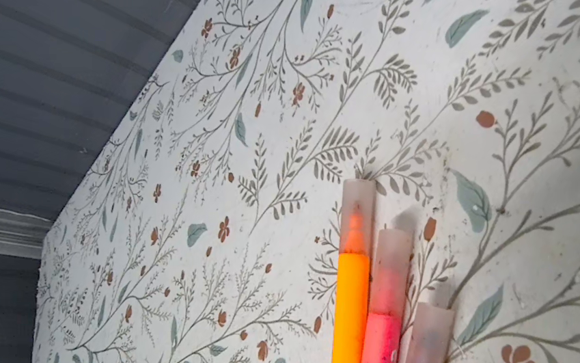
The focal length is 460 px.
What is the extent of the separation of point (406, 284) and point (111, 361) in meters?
0.37

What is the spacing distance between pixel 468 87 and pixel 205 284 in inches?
9.33

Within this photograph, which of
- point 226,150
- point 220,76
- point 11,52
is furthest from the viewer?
point 11,52

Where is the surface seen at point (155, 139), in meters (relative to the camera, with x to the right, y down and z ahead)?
(-0.123, -0.034, 0.509)

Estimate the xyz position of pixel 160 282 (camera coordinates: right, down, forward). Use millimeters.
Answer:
(-104, 83, 422)

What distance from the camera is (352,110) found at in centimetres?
26.5

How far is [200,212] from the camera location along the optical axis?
0.39 m

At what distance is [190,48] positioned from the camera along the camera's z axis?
1.596 ft

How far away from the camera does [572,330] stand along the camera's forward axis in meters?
0.13

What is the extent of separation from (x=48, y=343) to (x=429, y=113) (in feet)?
2.04

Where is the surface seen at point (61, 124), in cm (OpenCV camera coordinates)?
(-27.4, -5.9, 69.1)

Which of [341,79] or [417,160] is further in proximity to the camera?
[341,79]

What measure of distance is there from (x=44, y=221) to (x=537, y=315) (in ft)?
2.79

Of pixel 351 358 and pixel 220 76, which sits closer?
pixel 351 358

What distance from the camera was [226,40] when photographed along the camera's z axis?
42.6 centimetres

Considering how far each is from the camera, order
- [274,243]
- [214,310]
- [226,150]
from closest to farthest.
1. [274,243]
2. [214,310]
3. [226,150]

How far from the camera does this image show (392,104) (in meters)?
0.24

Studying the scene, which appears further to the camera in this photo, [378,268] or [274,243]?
[274,243]

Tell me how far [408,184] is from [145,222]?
1.074 feet

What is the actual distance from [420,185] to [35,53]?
0.52 metres

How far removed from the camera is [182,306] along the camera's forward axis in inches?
14.90

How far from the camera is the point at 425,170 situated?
208mm

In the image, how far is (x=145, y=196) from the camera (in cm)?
49.6
